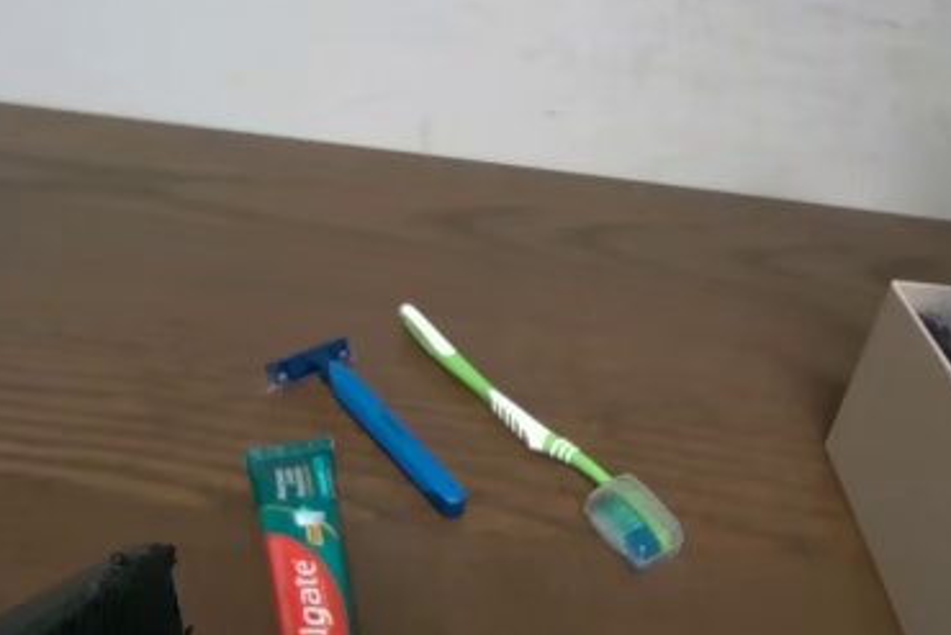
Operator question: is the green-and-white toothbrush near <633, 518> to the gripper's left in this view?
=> No
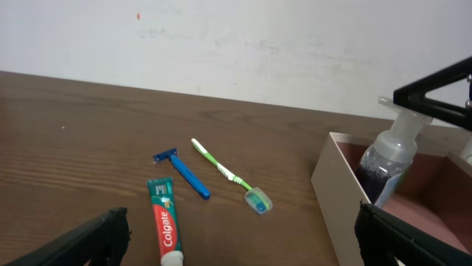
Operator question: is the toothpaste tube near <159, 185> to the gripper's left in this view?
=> Yes
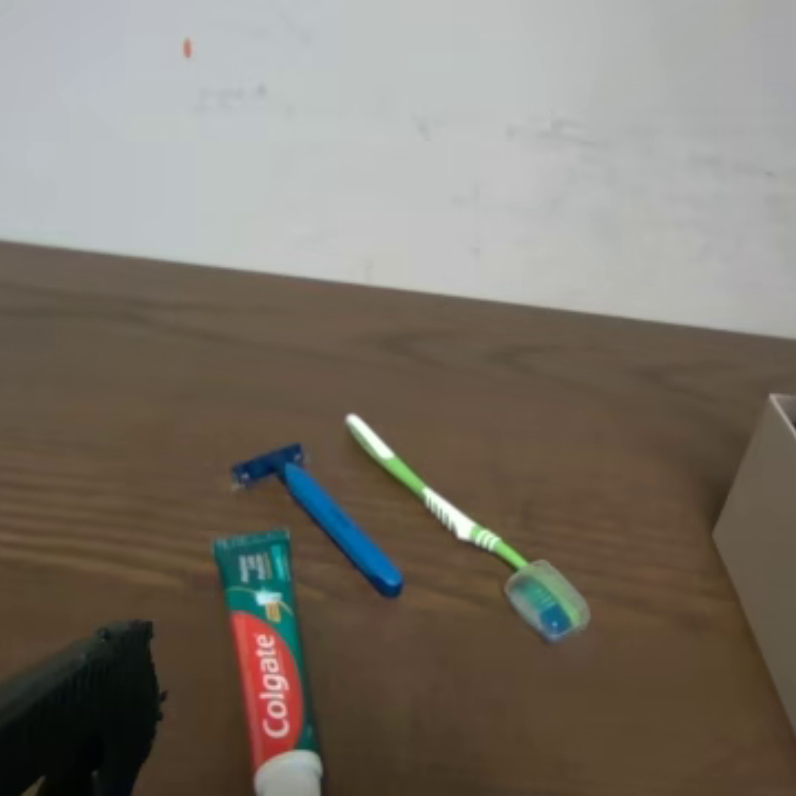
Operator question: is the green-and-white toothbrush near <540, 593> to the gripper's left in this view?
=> No
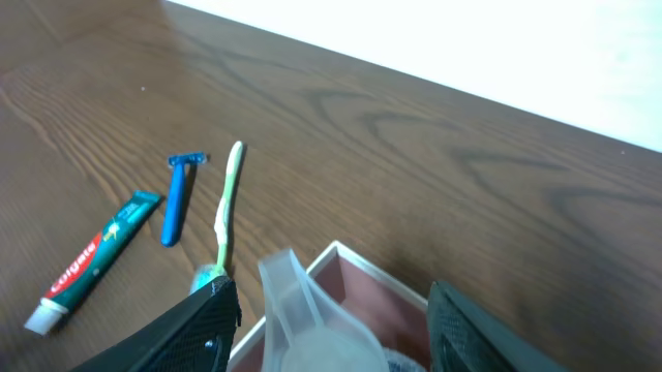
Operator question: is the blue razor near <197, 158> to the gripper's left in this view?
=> Yes
